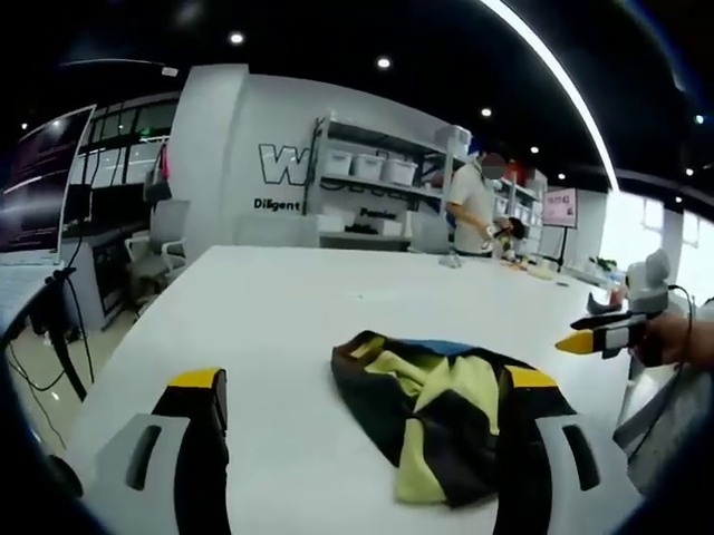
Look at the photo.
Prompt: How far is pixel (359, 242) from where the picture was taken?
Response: 271.0 centimeters

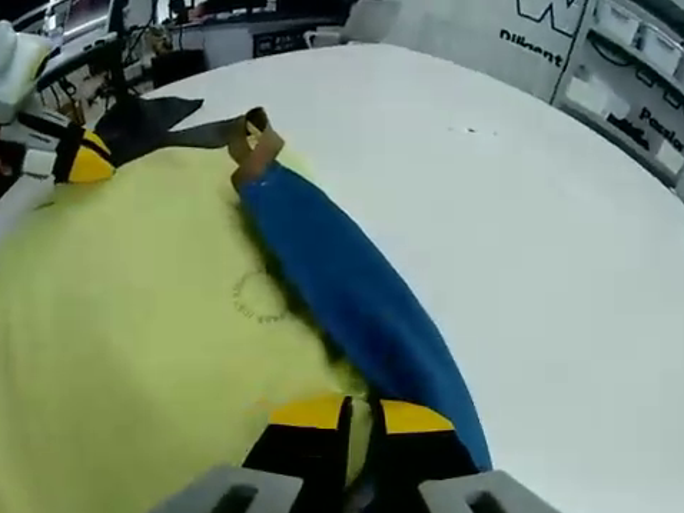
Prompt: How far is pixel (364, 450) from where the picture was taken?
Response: 10.1 centimeters

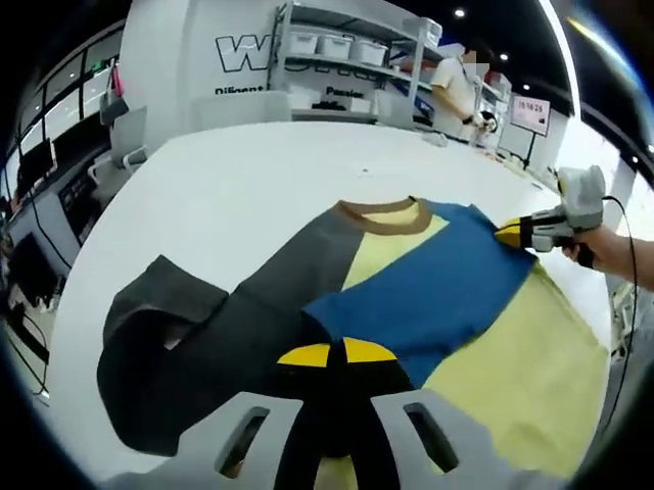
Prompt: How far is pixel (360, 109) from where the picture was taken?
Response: 196.0 centimeters

